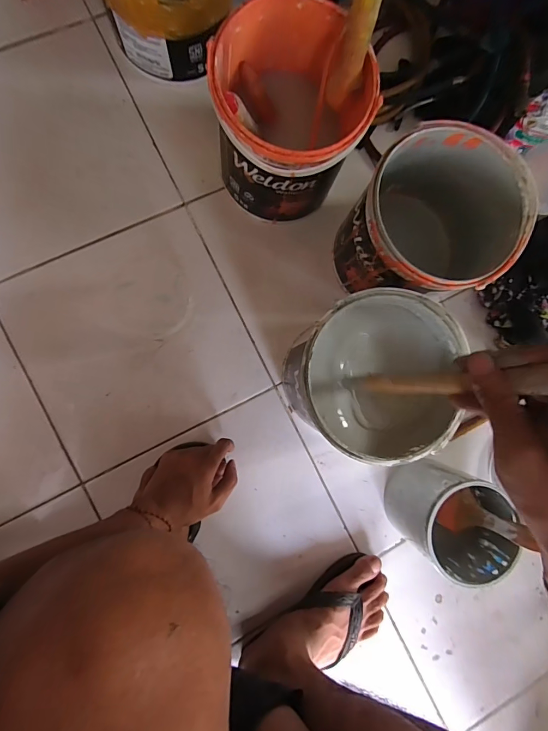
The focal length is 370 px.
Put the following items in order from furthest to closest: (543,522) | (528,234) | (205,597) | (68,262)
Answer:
(68,262) → (528,234) → (543,522) → (205,597)

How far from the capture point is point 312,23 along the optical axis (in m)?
0.413

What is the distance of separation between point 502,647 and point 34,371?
0.791 meters

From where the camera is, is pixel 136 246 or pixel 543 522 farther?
pixel 136 246

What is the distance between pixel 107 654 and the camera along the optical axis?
12.4 cm

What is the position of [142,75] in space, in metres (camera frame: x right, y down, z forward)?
(-0.191, -0.421, 0.538)

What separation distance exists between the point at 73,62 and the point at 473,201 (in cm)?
58.8

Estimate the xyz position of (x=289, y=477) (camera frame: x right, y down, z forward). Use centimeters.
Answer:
(2.3, 16.4, 54.8)

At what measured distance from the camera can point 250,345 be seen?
0.550m

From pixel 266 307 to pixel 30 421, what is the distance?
1.207ft

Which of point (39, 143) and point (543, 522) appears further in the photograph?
point (39, 143)

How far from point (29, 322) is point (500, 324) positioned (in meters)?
0.687

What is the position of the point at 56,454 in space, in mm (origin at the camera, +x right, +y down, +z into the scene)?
(-307, 126, 536)

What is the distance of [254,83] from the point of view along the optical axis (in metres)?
0.452

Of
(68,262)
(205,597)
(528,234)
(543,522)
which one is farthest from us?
(68,262)

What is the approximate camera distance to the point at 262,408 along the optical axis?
55.0 cm

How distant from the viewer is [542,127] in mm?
532

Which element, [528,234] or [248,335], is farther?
[248,335]

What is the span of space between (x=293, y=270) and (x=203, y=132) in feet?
0.805

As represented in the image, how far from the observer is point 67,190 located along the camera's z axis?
0.526m

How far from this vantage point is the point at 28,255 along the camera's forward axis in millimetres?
520

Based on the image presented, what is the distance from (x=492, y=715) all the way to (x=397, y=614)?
208mm

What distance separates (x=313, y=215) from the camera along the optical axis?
1.855ft
